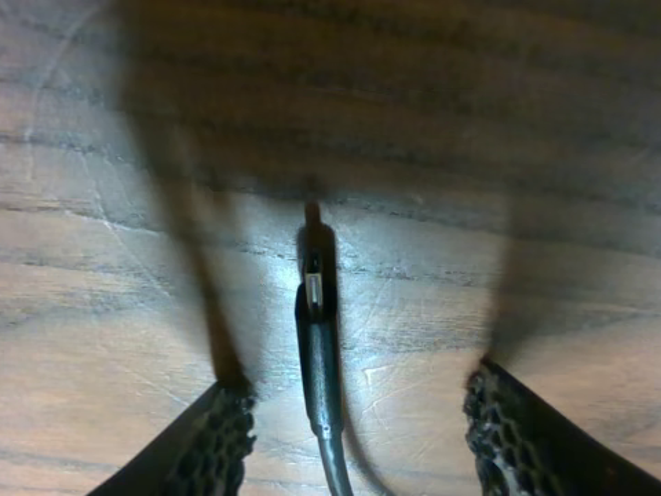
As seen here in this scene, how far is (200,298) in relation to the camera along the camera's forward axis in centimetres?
7.8

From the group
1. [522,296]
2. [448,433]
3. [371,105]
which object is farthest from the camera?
[448,433]

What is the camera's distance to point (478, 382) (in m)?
0.09

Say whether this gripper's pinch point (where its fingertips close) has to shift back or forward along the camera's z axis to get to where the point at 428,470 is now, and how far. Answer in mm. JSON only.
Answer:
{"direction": "forward", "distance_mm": 24}

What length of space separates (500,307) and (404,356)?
21 mm

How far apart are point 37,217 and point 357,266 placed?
1.93 inches

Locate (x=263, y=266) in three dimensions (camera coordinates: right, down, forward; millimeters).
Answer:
(-11, 3, 73)

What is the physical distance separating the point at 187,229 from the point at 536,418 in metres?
0.06

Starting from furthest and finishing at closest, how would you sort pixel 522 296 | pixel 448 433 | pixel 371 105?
pixel 448 433
pixel 522 296
pixel 371 105

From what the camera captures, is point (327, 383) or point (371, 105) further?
point (327, 383)

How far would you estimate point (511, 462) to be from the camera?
7.5 cm

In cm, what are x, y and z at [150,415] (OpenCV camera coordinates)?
(-4.0, 3.8, 10.1)

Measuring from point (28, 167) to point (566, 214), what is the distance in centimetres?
7.8

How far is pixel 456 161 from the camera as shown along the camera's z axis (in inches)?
2.41

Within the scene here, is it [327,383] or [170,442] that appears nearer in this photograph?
[170,442]

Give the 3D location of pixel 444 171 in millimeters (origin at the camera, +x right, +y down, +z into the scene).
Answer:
(16, -11, 62)

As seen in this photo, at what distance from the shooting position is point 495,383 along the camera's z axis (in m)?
0.09

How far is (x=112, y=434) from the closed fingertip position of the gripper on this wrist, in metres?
0.06

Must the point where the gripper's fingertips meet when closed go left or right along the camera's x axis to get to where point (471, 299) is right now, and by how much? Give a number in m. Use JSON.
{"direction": "right", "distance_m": 0.023}

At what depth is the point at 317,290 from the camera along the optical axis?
0.08 meters

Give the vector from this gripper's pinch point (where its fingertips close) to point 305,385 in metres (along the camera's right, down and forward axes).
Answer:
(-0.007, -0.006, -0.004)

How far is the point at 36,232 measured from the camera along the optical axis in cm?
6.9

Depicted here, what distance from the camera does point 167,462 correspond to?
0.211 ft

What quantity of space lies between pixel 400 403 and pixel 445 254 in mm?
43

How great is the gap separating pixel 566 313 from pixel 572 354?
0.043 feet

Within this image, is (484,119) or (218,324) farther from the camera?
(218,324)

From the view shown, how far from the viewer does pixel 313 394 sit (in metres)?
0.09
